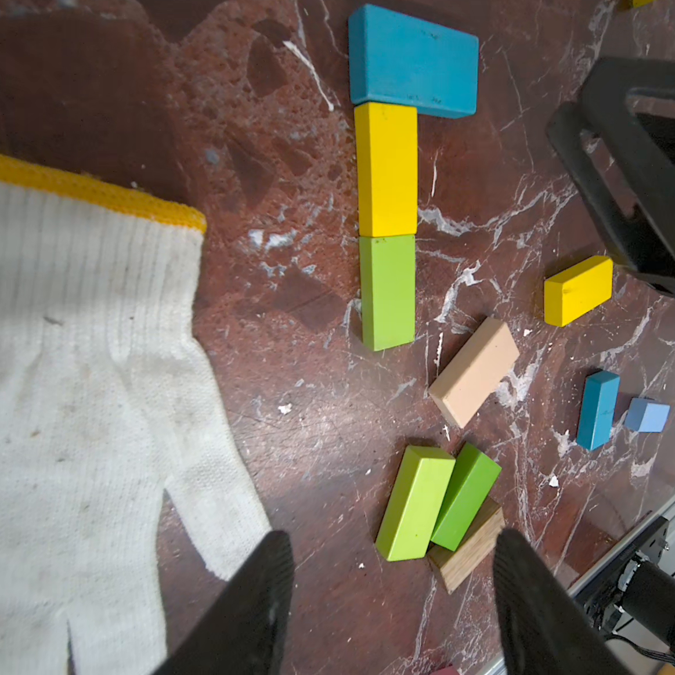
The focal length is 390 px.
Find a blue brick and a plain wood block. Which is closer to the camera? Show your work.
Blue brick: pixel (599, 397), depth ~ 32.4 cm
Plain wood block: pixel (471, 378), depth ~ 22.6 cm
Compare the depths: 22.6 < 32.4
Answer: plain wood block
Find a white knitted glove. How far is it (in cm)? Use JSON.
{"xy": [30, 401], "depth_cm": 12.1}
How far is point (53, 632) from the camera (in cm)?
14.1
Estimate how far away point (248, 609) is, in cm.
7.0
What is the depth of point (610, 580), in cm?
44.9
